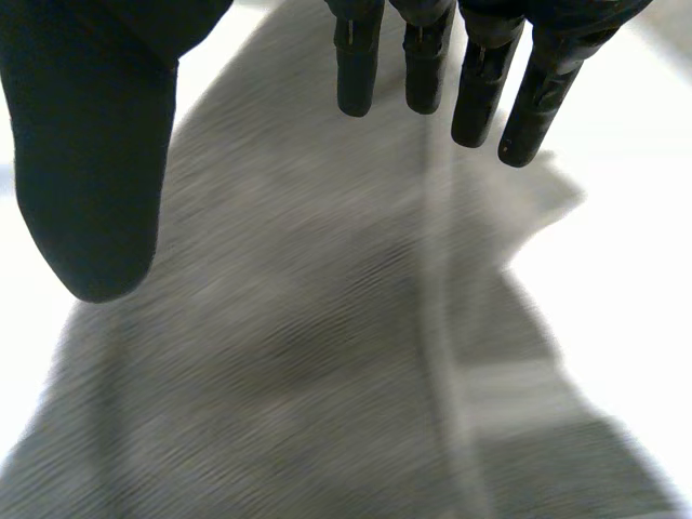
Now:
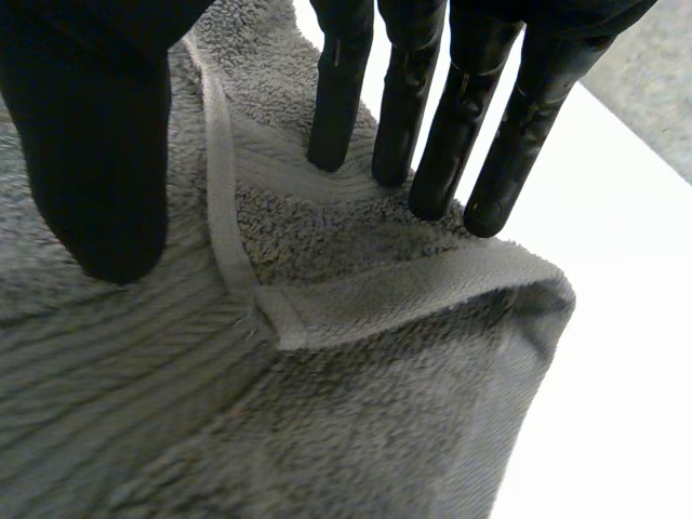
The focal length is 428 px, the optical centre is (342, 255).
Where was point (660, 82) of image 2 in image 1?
out of view
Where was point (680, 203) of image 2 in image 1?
out of view
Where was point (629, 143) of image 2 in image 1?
out of view
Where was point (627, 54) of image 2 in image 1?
out of view
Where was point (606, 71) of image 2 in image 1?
out of view
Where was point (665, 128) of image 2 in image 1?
out of view
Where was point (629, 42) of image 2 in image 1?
out of view
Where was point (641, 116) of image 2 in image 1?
out of view
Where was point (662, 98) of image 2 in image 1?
out of view
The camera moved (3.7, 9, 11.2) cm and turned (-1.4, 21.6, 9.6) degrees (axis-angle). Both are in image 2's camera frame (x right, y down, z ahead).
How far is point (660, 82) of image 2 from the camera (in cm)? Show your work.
In image 1: out of view, so can't triangulate
Depth: about 54.7 cm
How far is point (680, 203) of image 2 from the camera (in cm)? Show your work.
In image 1: out of view, so can't triangulate
Depth: about 47.5 cm
